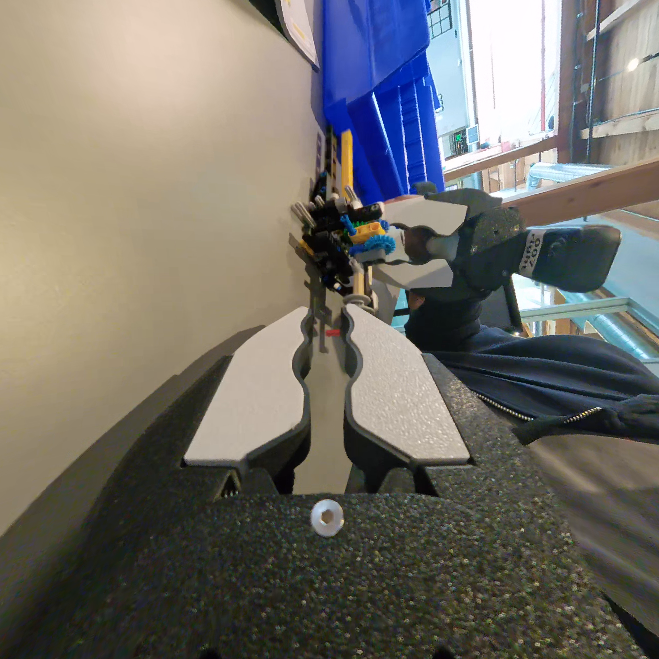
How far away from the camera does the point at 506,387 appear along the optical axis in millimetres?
314

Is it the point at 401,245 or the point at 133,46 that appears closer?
the point at 133,46

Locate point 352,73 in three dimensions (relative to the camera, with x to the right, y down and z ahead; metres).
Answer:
(0.022, -0.241, 0.261)

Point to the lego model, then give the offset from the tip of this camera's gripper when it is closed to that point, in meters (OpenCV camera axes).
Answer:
(331,242), offset (0.002, -0.051, 0.049)

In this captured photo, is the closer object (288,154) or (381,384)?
(381,384)

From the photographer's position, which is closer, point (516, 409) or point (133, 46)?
point (133, 46)

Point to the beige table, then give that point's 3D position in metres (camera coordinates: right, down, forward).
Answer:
(142, 178), at (-0.067, -0.054, 0.099)

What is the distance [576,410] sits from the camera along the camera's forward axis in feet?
0.88

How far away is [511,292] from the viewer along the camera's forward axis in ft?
2.62

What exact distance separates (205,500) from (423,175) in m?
0.50

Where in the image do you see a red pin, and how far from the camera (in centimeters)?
[331,333], 22.3 centimeters

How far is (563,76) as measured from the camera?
4015 millimetres

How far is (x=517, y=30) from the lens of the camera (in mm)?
4277

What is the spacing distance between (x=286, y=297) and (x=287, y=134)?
0.12 meters

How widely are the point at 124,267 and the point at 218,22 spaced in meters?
0.15

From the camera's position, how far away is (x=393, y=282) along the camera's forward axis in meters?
0.25

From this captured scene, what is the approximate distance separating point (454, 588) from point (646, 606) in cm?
26.0

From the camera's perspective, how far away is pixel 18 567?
0.06 metres

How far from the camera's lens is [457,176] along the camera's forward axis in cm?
466.0

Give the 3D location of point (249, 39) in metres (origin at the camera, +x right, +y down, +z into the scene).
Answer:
(-0.050, -0.180, 0.172)
